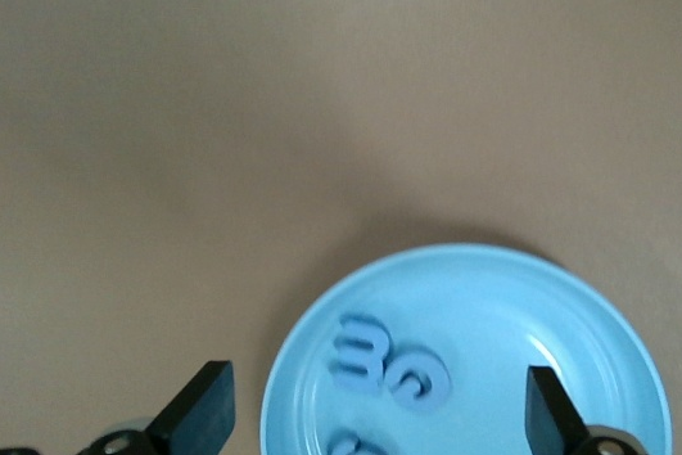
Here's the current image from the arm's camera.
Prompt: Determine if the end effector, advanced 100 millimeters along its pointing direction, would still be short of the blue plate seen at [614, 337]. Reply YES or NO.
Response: NO.

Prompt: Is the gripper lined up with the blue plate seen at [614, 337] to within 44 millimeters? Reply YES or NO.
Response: NO.

